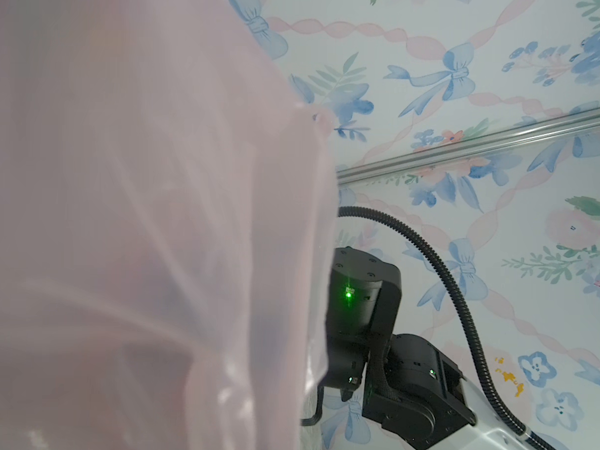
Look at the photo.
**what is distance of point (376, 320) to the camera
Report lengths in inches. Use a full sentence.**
From the viewpoint of this photo, point (376, 320) is 11.2 inches away.

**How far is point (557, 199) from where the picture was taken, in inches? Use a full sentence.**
Relative to the camera, point (557, 199) sits at a depth of 32.0 inches.

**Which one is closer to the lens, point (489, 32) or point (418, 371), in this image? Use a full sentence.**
Out of point (489, 32) and point (418, 371), closest to the camera is point (418, 371).

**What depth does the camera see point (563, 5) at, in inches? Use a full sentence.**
The estimated depth of point (563, 5) from the camera is 23.3 inches.

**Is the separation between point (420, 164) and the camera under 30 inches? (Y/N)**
N.

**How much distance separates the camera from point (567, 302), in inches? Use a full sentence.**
Seen from the camera, point (567, 302) lies at a depth of 29.2 inches.

